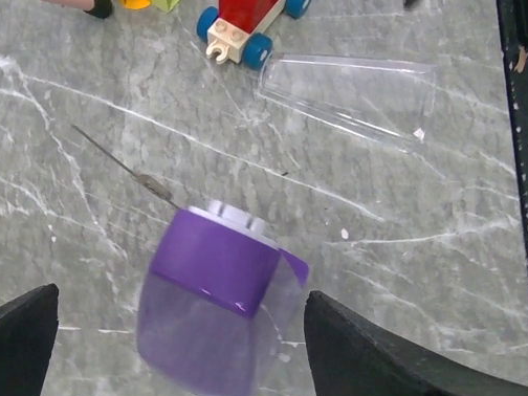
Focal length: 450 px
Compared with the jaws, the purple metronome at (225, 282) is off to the right.
